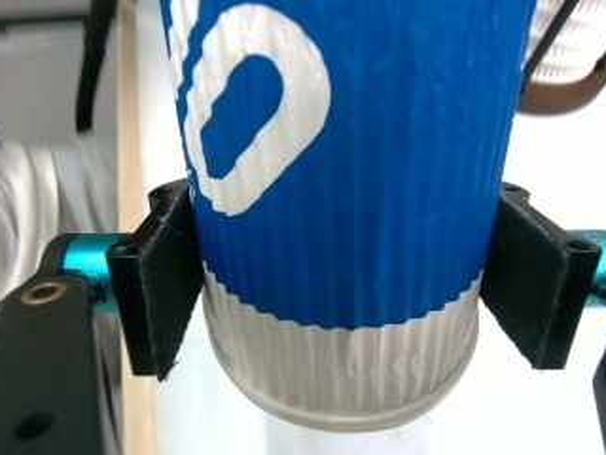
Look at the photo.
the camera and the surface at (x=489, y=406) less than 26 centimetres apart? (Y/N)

Y.

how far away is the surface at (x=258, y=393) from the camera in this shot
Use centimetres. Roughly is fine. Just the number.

9

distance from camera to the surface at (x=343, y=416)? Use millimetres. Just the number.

84

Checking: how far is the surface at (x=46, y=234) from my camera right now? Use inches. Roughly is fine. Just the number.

11

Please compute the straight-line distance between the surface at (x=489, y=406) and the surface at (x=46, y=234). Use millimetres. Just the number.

286

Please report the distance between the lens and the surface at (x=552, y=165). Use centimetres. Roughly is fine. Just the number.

24

